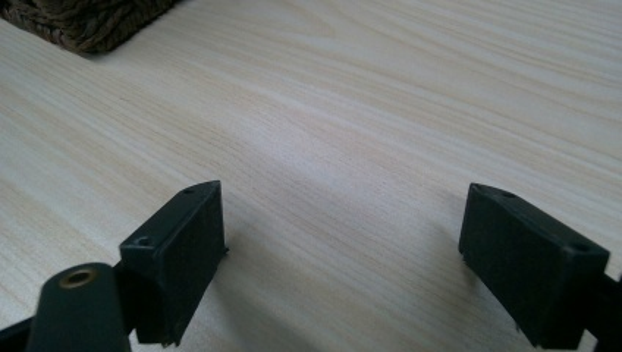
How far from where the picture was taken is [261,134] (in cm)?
12.6

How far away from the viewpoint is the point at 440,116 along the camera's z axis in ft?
0.42

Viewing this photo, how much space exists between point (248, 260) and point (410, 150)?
2.80 inches

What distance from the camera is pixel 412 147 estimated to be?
0.400ft

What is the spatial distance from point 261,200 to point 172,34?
4.06 inches

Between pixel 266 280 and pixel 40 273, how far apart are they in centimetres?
7.1

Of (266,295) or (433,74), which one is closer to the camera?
(266,295)

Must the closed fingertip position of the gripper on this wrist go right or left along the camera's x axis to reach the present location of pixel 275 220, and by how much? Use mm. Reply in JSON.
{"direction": "left", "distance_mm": 21}

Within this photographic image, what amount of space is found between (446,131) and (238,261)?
0.302ft

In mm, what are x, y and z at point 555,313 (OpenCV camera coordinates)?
(47, 26, 61)

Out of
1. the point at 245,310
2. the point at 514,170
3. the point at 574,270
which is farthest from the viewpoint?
the point at 514,170

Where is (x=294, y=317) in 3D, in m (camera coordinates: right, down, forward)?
(-0.005, 0.042, 0.093)

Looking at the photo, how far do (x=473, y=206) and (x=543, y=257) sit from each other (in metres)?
0.02

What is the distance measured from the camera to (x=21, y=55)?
147 millimetres

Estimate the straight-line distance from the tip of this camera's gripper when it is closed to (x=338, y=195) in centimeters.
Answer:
0.1

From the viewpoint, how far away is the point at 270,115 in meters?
0.13

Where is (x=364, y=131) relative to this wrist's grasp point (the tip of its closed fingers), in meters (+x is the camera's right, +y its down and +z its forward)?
(0.012, -0.024, 0.013)

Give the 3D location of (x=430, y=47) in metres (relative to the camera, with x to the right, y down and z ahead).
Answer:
(0.056, -0.060, 0.149)

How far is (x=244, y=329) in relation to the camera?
92 millimetres

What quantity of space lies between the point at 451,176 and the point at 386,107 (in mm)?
38

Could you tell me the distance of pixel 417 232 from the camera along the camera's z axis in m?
0.10

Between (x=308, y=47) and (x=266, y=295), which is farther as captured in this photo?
(x=308, y=47)

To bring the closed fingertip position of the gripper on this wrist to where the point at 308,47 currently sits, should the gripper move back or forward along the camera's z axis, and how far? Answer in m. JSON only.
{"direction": "forward", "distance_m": 0.037}

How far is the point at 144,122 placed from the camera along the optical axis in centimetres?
12.8

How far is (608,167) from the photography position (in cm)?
11.7

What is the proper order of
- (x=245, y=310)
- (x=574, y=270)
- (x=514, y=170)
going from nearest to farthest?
(x=574, y=270) → (x=245, y=310) → (x=514, y=170)

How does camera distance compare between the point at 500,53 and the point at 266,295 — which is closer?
the point at 266,295
